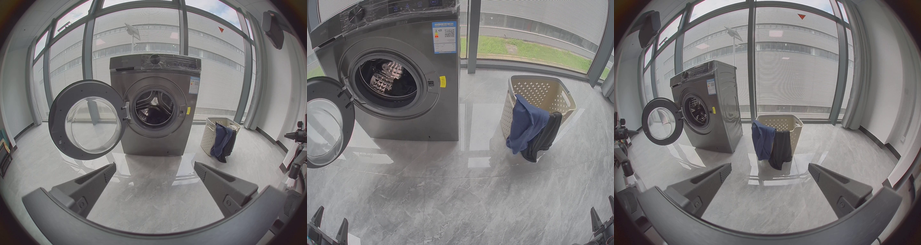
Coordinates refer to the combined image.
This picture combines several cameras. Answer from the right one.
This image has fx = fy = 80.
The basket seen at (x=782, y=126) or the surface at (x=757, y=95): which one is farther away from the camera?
That's the surface at (x=757, y=95).

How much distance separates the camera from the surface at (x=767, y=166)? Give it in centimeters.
68.1 cm, roughly.

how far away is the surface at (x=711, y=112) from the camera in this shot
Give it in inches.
Approximately 22.6 in.

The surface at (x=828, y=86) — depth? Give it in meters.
Its depth is about 1.181 m.

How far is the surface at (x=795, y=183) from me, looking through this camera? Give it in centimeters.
The surface at (x=795, y=183) sits about 52.4 cm away.

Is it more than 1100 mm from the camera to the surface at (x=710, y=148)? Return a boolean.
False

